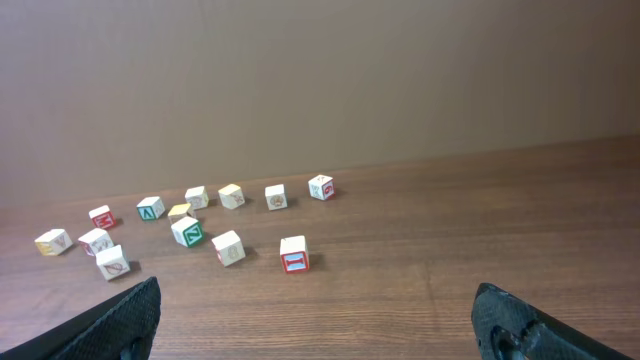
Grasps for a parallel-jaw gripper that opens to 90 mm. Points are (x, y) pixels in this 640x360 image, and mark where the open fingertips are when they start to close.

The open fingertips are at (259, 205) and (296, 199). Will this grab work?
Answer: Yes

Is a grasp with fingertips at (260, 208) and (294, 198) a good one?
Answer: Yes

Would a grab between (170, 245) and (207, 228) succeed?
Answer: Yes

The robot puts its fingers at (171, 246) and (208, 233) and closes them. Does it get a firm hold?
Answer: Yes

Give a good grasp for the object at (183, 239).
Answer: [[169, 245], [209, 229]]

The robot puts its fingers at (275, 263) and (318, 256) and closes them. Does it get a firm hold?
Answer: Yes

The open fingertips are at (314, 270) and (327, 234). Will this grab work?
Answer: No

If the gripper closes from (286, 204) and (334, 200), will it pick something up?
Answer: No

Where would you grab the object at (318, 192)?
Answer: [[299, 195], [346, 191]]

